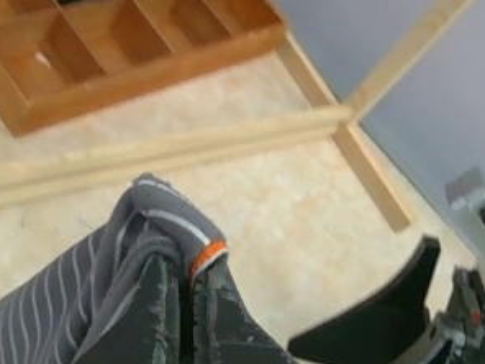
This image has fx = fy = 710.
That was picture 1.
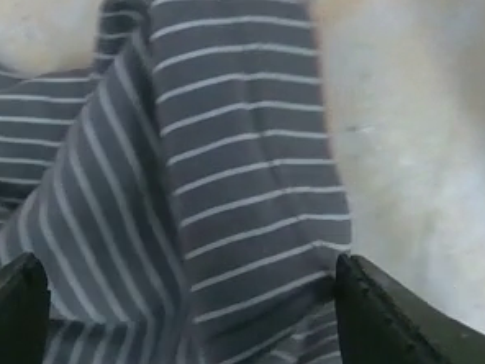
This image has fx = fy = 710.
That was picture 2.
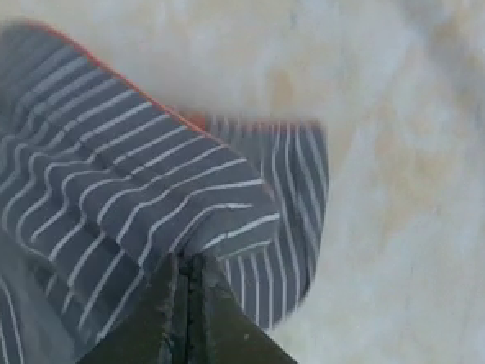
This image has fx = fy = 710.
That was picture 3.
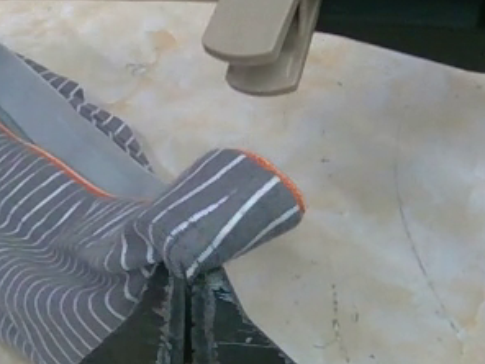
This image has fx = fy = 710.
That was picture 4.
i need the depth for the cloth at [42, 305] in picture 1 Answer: 7.0 in
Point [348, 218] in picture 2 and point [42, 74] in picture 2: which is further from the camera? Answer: Point [42, 74] in picture 2
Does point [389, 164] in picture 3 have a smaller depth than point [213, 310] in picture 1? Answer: No
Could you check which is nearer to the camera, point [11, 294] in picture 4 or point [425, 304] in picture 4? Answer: Point [11, 294] in picture 4
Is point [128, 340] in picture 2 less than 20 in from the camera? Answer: Yes
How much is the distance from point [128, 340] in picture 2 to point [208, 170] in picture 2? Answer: 2.2 in
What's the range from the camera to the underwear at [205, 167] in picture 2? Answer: 5.7 in
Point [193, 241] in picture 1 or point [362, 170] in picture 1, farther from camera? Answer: Point [362, 170] in picture 1
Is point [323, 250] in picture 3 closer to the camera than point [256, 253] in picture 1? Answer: Yes
